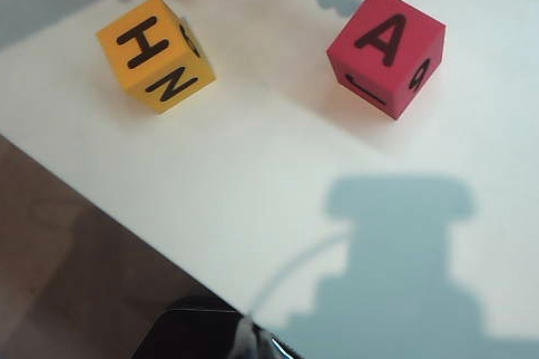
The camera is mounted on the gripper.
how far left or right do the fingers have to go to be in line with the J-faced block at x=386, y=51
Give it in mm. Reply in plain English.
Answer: Centering the tool tip on the J-faced block at x=386, y=51 calls for a sideways translation of 53 millimeters to the right.
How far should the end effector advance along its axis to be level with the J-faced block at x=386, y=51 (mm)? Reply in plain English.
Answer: The along-axis distance from the fingertips to the J-faced block at x=386, y=51 works out to 221 millimeters.
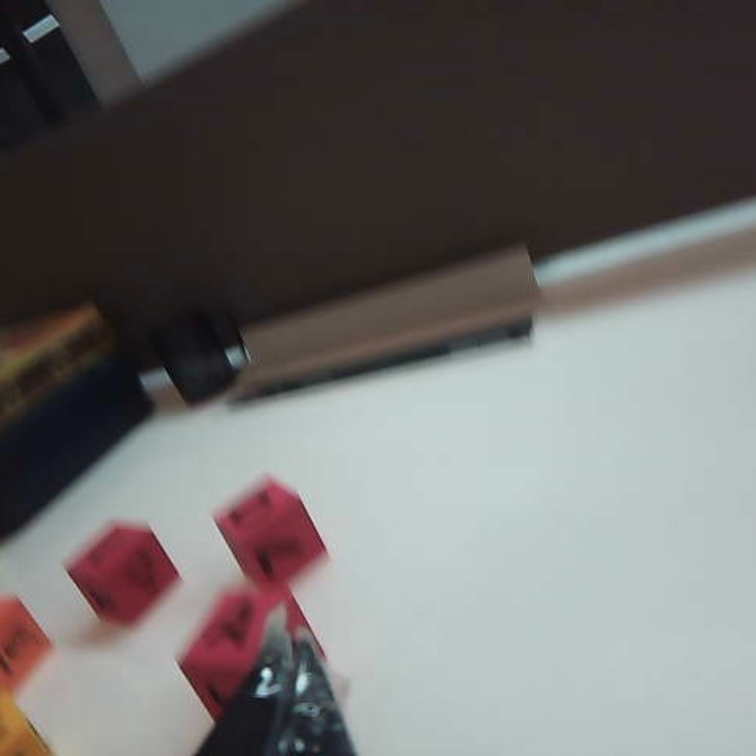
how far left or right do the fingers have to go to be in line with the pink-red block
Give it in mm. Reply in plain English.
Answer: Centering the tool tip on the pink-red block calls for a sideways translation of 67 millimeters to the left.
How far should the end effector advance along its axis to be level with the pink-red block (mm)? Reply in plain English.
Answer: The along-axis distance from the fingertips to the pink-red block works out to 191 millimeters.
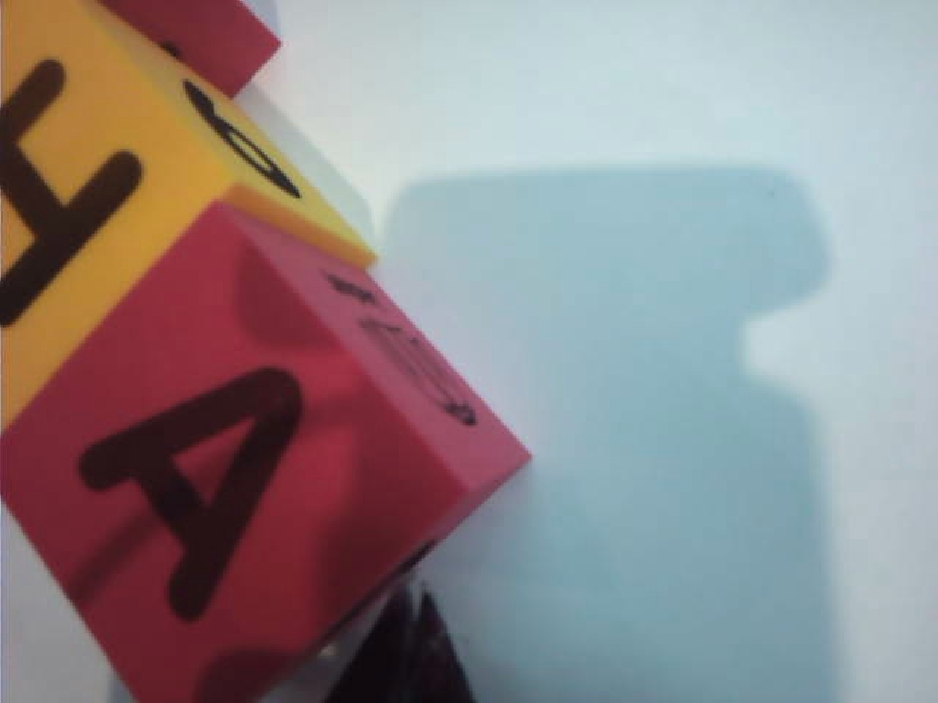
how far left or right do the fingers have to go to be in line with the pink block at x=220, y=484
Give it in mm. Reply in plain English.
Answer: Centering the tool tip on the pink block at x=220, y=484 calls for a sideways translation of 23 millimeters to the left.
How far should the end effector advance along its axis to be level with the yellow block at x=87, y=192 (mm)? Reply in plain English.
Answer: The along-axis distance from the fingertips to the yellow block at x=87, y=192 works out to 26 millimeters.
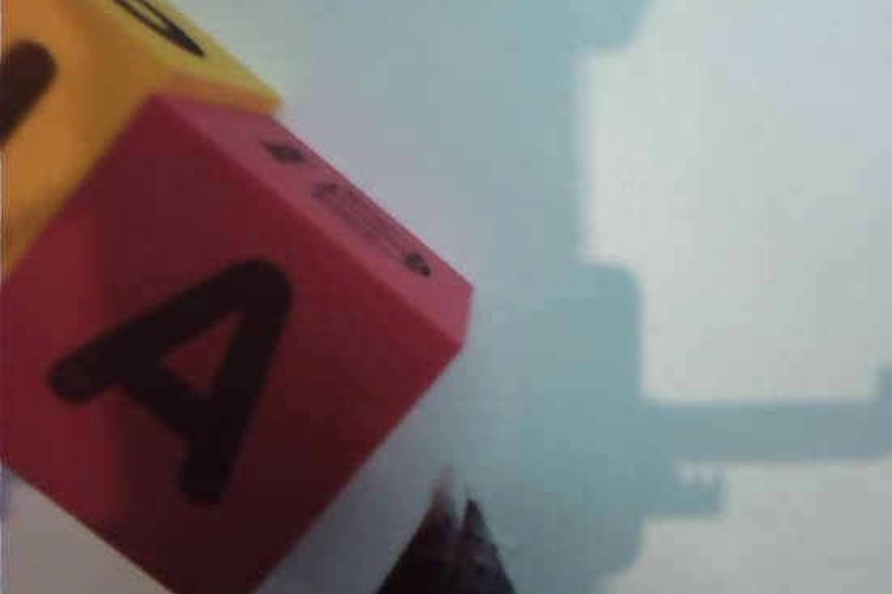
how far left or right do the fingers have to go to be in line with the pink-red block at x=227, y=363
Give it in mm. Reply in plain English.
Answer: Centering the tool tip on the pink-red block at x=227, y=363 calls for a sideways translation of 30 millimeters to the left.
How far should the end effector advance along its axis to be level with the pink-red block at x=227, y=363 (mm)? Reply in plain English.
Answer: The along-axis distance from the fingertips to the pink-red block at x=227, y=363 works out to 9 millimeters.
